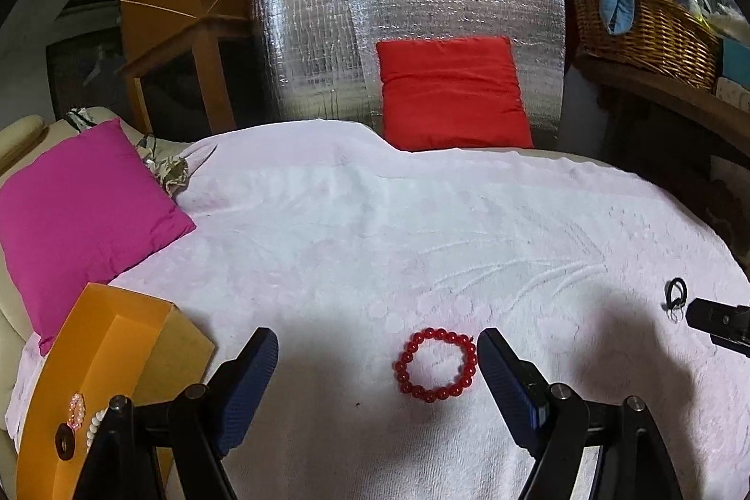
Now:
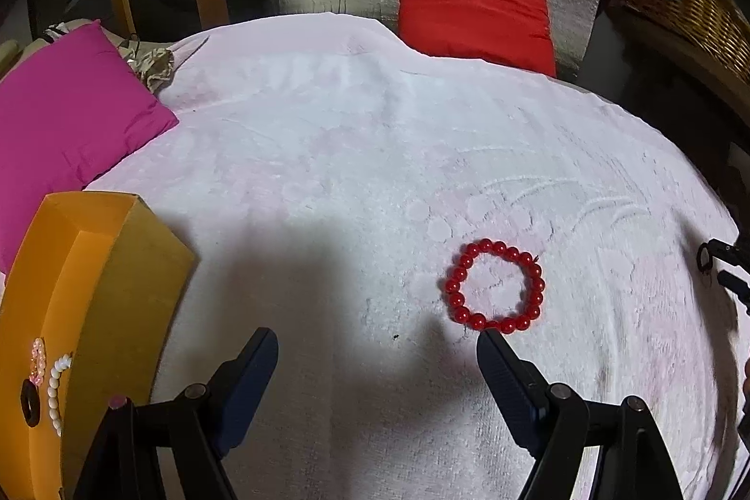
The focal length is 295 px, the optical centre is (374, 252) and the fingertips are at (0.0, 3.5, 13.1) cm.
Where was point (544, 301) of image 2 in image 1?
[477, 372]
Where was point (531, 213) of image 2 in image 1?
[472, 301]
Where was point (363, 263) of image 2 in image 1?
[337, 352]
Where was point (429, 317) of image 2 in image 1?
[383, 390]
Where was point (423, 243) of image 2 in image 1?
[381, 335]
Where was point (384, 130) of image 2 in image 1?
[359, 241]
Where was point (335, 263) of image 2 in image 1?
[317, 352]
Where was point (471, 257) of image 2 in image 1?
[416, 344]
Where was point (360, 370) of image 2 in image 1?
[331, 427]
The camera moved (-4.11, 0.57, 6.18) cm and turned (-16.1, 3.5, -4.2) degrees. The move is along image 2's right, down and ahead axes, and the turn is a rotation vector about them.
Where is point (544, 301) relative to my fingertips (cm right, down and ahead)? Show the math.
Match in image 1: (477, 372)
Lens distortion: too large to triangulate
Estimated depth ~ 15.1 cm
Right of the camera ~ 10.0 cm
Down from the camera ~ 2.8 cm
Offset = (right, down, depth) - fingertips = (10.0, 2.8, 15.1) - (0.0, 3.5, 13.1) = (10.0, -0.7, 2.0) cm
Between the fingers? no
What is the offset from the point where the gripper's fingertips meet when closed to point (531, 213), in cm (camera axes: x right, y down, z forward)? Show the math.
Match in image 1: (472, 301)
Lens distortion: too large to triangulate
Estimated depth ~ 18.9 cm
Right of the camera ~ 11.3 cm
Down from the camera ~ -2.8 cm
Offset = (right, down, depth) - fingertips = (11.3, -2.8, 18.9) - (0.0, 3.5, 13.1) = (11.3, -6.3, 5.8) cm
Between the fingers? no
